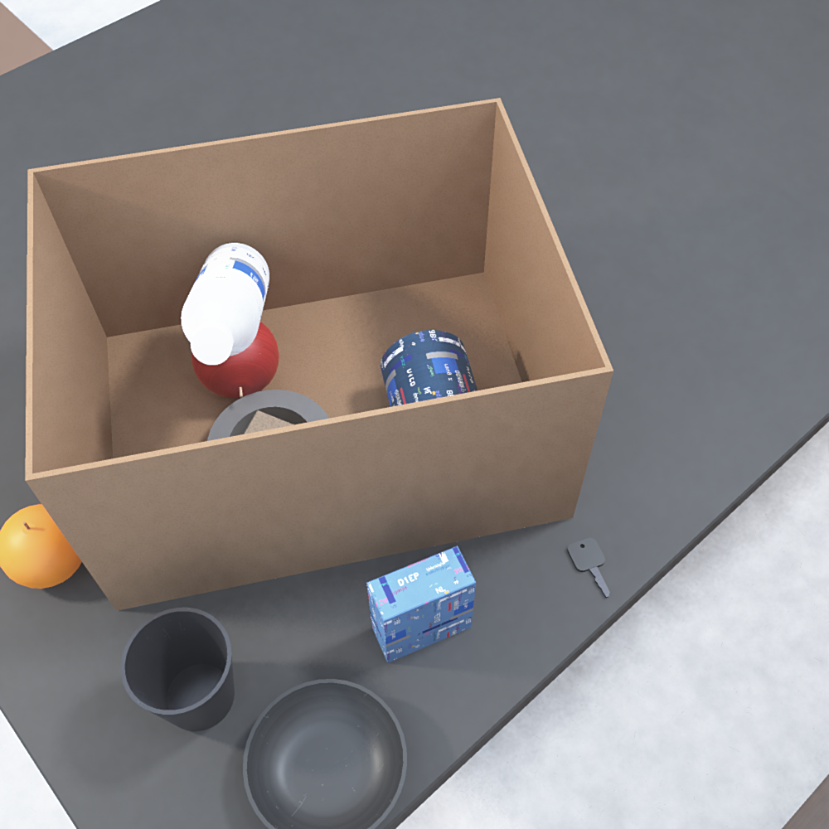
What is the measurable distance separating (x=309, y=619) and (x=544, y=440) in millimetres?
250

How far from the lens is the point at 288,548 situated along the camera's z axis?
0.779 metres

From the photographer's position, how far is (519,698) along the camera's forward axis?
760 mm

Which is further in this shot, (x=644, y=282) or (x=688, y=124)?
(x=688, y=124)

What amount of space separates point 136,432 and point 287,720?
31.7 cm

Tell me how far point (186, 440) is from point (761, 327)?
578 mm

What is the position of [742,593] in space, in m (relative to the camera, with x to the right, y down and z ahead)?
(0.565, 0.308, 1.650)

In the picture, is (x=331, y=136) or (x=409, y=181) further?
(x=409, y=181)

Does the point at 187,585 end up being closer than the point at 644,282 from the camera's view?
Yes

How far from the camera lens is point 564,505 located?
0.824 metres

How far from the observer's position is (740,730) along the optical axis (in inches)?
59.86

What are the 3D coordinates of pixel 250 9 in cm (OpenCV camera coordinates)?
(-21.8, -53.8, 127.2)

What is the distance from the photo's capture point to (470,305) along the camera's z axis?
0.981 metres

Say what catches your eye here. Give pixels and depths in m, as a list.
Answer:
- key (589, 560): 0.822 m
- cup (181, 668): 0.768 m

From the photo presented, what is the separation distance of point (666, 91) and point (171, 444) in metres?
0.737

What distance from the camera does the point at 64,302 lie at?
2.644 ft

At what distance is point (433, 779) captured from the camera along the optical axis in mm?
726

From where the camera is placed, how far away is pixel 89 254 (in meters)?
0.868
